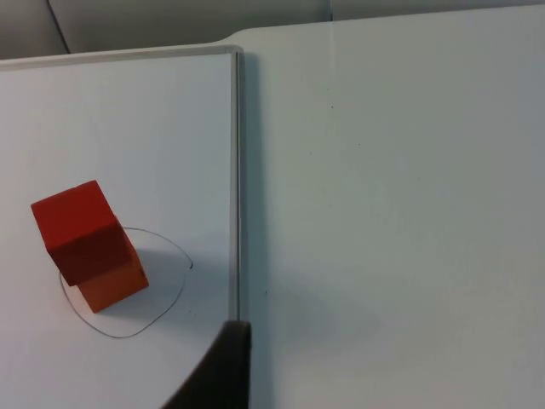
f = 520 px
Operator: Tell me how far into the scene the red cube near (77, 228) sits, measured from the camera.
(1) 6 inches
(2) 15 inches
(3) 24 inches
(4) 9 inches
Robot: 2
Operator: Pick the nearer of the surface at (114, 376) and the surface at (390, 135).
(1) the surface at (390, 135)
(2) the surface at (114, 376)
Robot: 2
Operator: Determine whether the surface at (134, 285) is located at a distance greater than 24 inches from the camera.
(1) No
(2) Yes
Robot: 1
Operator: which one closer to camera, the surface at (229, 392) or the surface at (171, 155)?
(1) the surface at (171, 155)
(2) the surface at (229, 392)
Robot: 2
